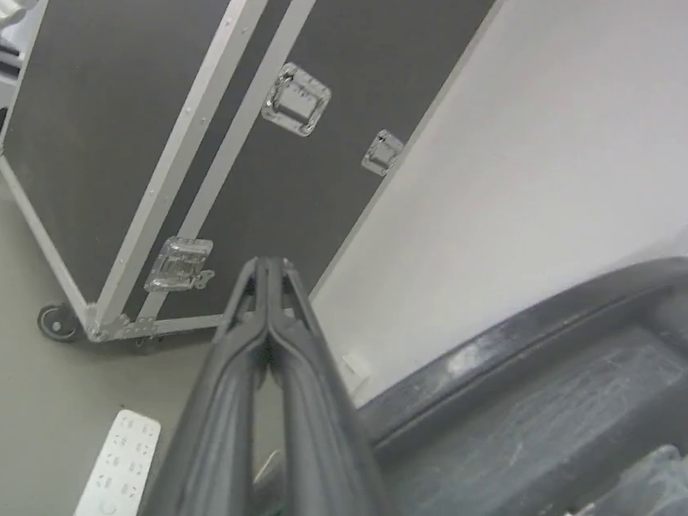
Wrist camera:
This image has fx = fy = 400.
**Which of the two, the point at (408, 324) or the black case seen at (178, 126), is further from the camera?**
The point at (408, 324)

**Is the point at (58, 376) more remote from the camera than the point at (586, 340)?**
Yes

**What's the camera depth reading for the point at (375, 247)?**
~1267 millimeters

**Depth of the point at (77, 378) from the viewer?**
~809 millimeters

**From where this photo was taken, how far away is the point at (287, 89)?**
~747 millimeters

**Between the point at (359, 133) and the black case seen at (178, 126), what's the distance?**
~474 millimeters

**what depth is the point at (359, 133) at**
~990 millimeters

